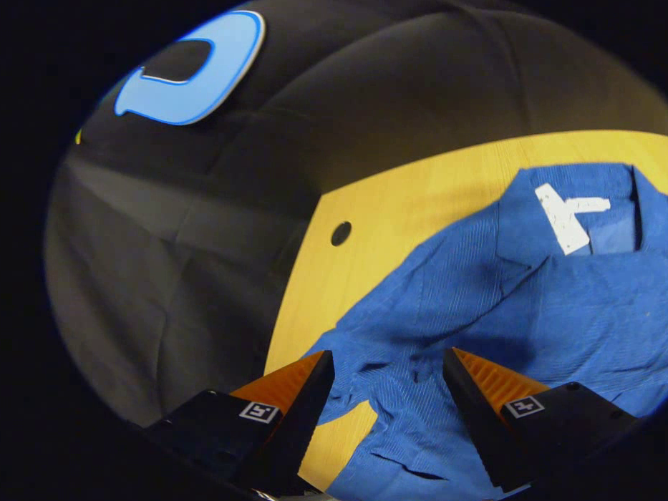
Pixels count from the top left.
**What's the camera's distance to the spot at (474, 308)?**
18.8 centimeters

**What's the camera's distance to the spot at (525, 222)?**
17.6 centimeters

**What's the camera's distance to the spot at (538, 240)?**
15.8 centimeters

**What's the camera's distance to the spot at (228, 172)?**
46.1 centimeters

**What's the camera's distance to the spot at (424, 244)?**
27.7 centimeters

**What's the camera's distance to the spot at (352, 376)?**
26.0 centimeters

